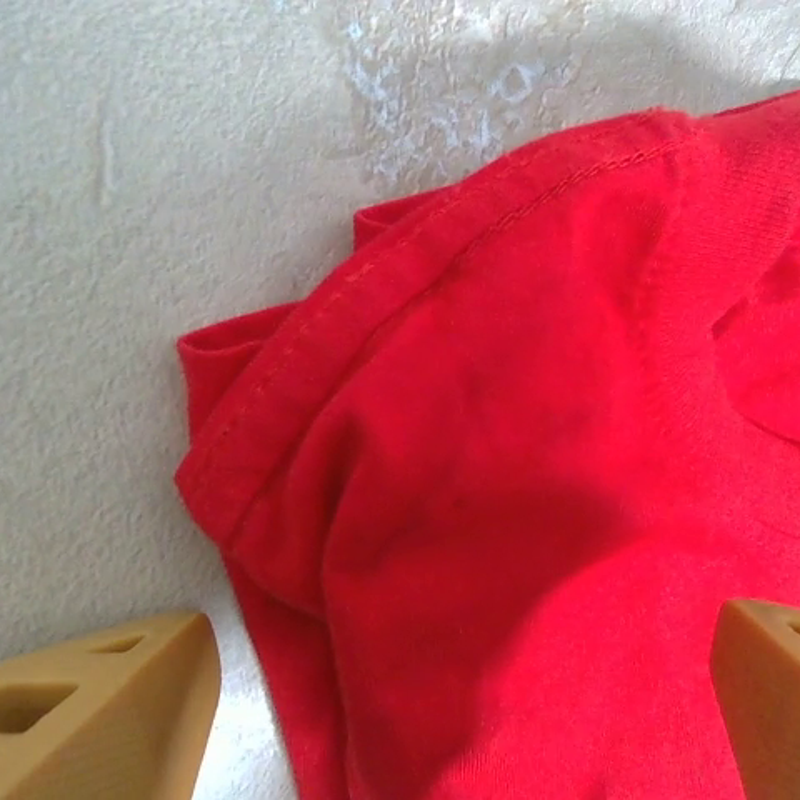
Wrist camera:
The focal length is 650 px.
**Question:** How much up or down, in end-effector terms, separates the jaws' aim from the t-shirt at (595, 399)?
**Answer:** 28 millimetres up

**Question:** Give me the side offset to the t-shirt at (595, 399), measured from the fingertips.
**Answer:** 21 millimetres to the right

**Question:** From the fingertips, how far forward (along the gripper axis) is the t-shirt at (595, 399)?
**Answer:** Approximately 20 millimetres

